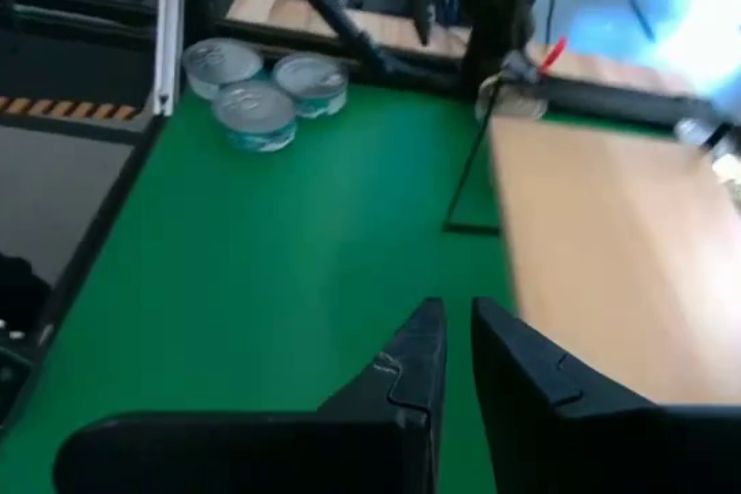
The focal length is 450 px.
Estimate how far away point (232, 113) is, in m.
0.467
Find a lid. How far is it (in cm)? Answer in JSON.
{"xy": [221, 61], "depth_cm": 51.3}
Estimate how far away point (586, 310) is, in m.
0.262
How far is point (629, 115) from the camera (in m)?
0.651
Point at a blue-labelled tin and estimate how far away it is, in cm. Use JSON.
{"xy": [254, 110], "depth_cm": 47.6}
